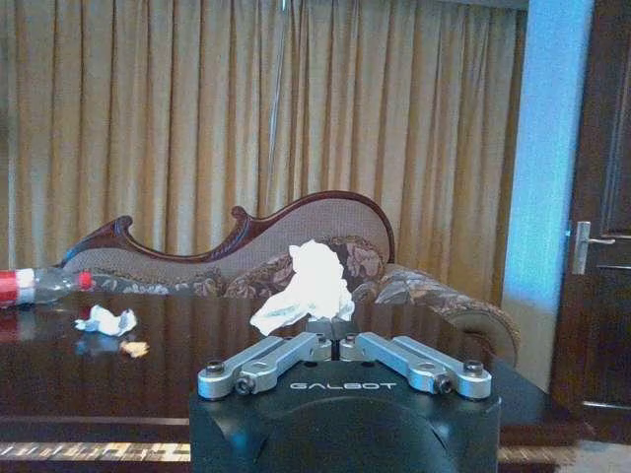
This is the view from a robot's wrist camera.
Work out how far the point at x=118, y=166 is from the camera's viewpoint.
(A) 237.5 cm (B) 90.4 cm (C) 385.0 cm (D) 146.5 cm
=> (A) 237.5 cm
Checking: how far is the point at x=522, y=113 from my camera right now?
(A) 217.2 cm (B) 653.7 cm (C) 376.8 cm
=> (A) 217.2 cm
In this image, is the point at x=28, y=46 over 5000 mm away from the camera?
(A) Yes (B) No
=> (B) No
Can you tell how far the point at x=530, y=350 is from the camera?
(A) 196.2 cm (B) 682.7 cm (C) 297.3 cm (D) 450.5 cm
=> (A) 196.2 cm
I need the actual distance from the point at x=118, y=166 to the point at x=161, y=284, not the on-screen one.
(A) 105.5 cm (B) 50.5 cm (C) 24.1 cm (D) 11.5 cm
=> (A) 105.5 cm
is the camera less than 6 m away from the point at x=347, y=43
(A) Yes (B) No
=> (A) Yes
